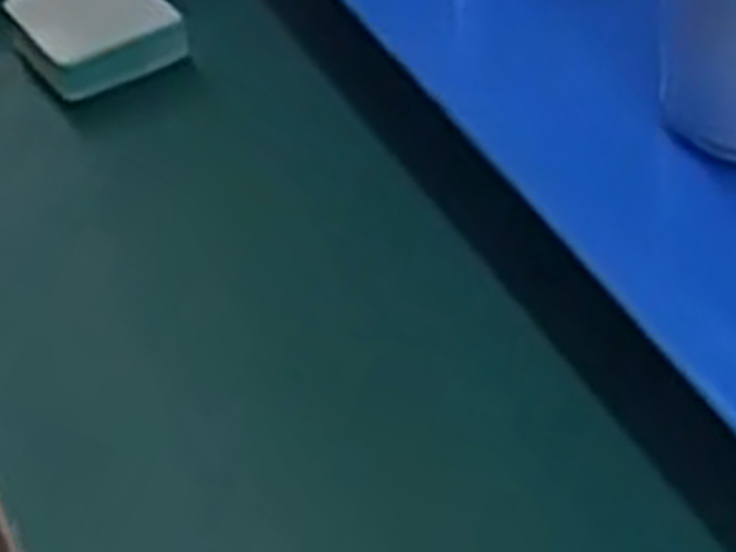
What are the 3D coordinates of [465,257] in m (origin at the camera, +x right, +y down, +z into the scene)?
(0.024, -0.005, 0.399)

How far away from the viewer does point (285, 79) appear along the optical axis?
1.478 ft

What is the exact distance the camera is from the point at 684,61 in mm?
404

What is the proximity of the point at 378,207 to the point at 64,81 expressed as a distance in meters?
0.097

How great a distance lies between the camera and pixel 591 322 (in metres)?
0.346

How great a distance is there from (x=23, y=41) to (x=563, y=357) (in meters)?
0.188

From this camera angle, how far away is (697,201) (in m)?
0.426

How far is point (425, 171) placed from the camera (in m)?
0.403

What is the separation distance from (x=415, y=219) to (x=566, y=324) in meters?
0.067

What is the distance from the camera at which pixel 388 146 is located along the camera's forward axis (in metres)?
0.418

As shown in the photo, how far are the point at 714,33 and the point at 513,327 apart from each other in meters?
0.084

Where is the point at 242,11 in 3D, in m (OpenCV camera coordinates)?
(-0.034, -0.073, 0.461)

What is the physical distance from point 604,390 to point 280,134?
138mm

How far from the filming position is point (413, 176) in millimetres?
410

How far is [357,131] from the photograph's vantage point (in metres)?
0.431

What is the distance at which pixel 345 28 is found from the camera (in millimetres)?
424

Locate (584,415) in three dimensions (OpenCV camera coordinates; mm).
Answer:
(48, 31, 366)
